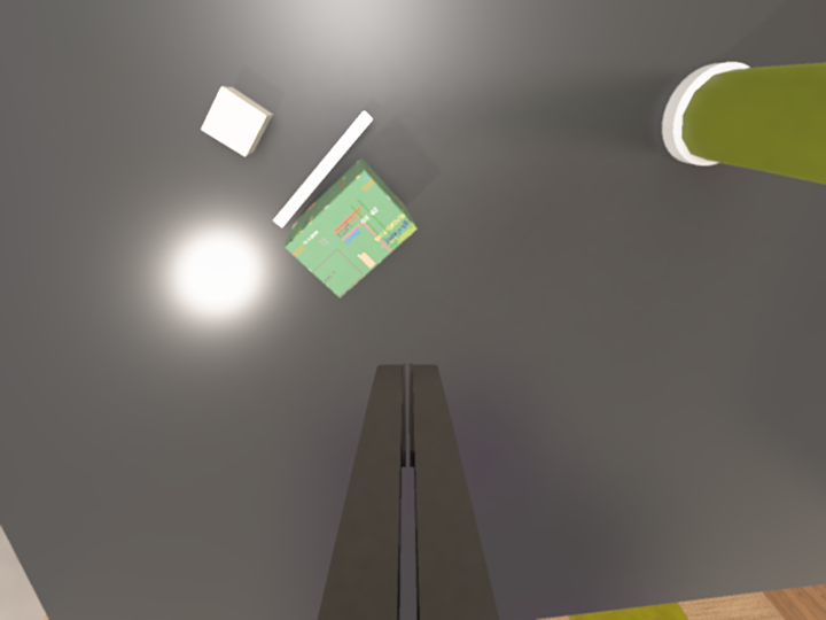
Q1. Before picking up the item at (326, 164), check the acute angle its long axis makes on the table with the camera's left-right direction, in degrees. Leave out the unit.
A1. 46

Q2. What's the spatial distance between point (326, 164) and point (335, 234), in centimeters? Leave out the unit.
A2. 7.4

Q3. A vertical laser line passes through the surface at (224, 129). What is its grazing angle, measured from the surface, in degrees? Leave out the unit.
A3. 90

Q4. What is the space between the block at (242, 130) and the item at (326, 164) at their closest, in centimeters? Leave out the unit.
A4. 4.9

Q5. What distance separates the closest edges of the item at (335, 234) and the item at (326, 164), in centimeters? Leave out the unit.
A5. 0.7

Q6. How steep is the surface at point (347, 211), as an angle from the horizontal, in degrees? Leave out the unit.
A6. 0

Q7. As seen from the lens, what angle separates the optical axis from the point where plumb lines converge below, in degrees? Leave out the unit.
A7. 27

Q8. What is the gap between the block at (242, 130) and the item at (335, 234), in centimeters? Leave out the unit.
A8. 6.8

